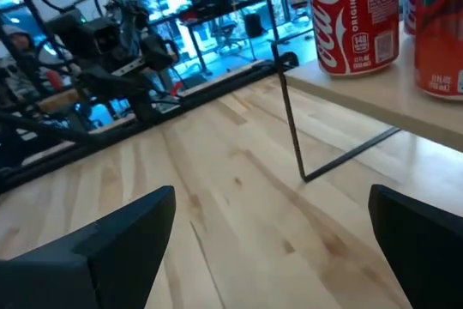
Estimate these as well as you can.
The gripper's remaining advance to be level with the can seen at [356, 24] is 5 in.
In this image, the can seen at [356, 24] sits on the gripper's right.
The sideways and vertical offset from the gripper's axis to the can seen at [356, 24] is 3 in to the right and 3 in up.
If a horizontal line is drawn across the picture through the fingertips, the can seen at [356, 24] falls above it.
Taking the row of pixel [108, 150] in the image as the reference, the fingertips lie below it.
